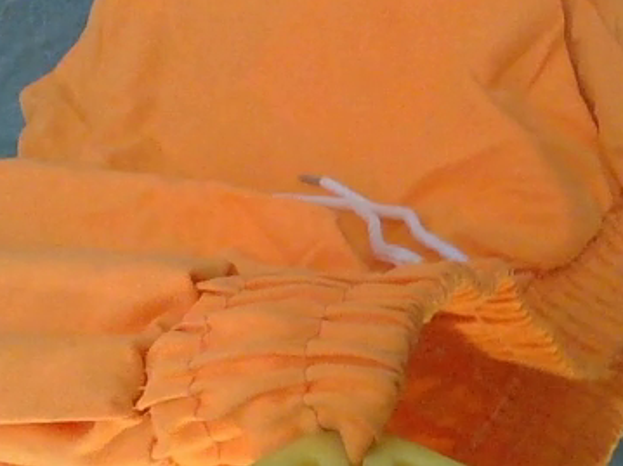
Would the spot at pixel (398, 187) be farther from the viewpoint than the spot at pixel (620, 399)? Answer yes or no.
Yes
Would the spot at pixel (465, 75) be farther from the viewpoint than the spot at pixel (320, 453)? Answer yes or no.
Yes
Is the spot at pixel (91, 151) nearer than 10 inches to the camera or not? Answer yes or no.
No
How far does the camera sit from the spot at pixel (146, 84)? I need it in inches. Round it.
17
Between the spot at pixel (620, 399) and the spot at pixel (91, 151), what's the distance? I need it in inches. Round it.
14
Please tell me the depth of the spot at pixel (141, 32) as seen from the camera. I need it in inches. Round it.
18
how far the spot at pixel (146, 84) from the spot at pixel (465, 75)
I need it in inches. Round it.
9
